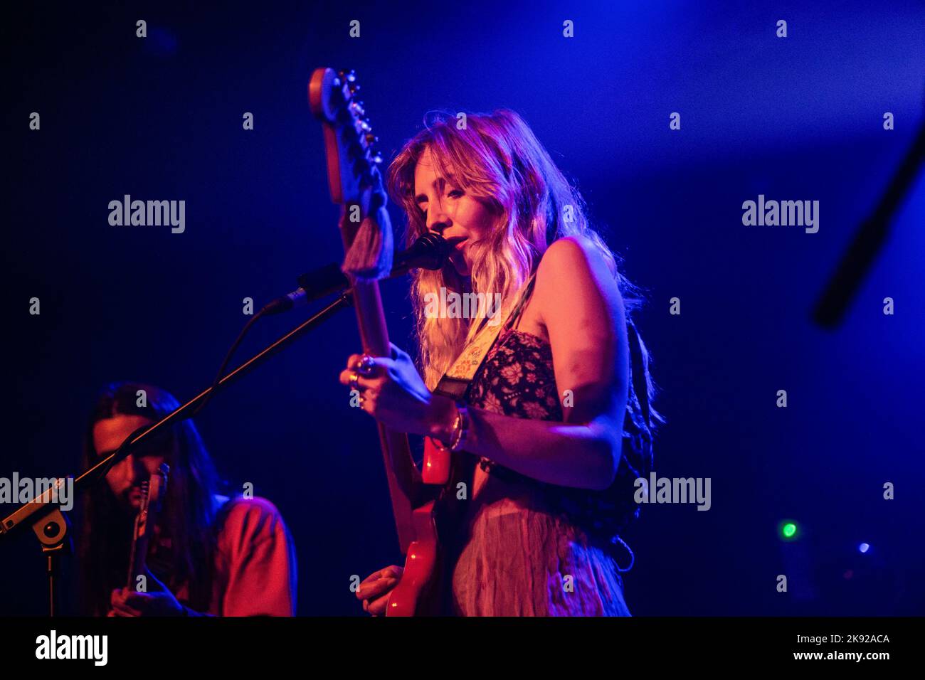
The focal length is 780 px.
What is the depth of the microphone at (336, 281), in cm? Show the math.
Edges: (266, 305), (449, 253)
Actual size parallel to the image plane ≈ 36.5 cm
Apparent size = √((449 − 266)² + (305 − 253)²) = 190 px
Depth = focal length × actual size ÷ apparent size = 780 × 36.5 ÷ 190 = 149.8 cm
